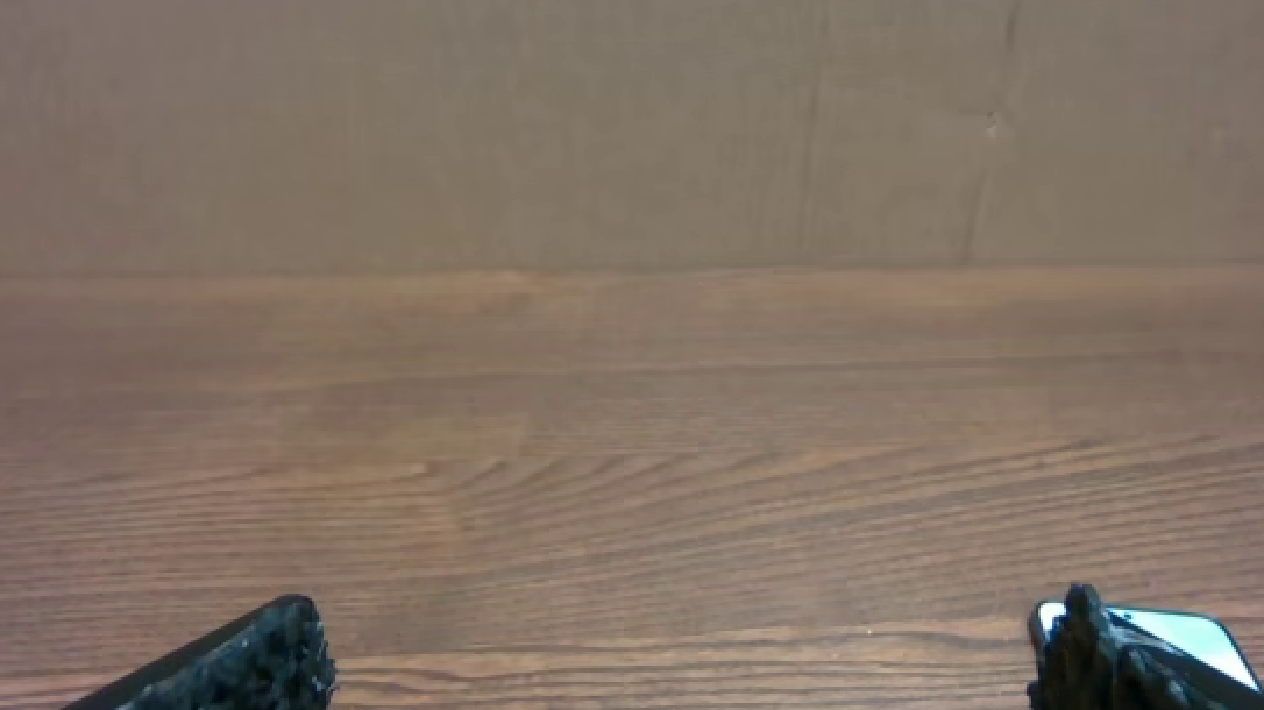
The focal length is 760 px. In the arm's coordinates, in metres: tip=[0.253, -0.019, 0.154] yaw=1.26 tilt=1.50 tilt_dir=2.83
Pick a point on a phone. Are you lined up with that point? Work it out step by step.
Phone: at (1188, 629)
Going straight down, the gripper lands: below the picture
Gap right in the picture ≈ 0.200 m
Gap up in the picture ≈ 0.141 m
Picture right, in the arm's axes = (cos(yaw), sin(yaw)) = (cos(1.26), sin(1.26)) = (0.306, 0.952)
Picture up, in the arm's axes = (-sin(yaw), cos(yaw)) = (-0.952, 0.306)
Move = gap right × picture right + gap up × picture up = 0.200 × (0.306, 0.952) + 0.141 × (-0.952, 0.306) = (-0.073, 0.234) m
Target = tip + move = (0.253, -0.019) + (-0.073, 0.234) = (0.180, 0.215) m
Length of the move = √((-0.073)² + 0.234²) = 0.245 m
Lined up (within 0.02 m)? 0.245 ≥ 0.02, so no
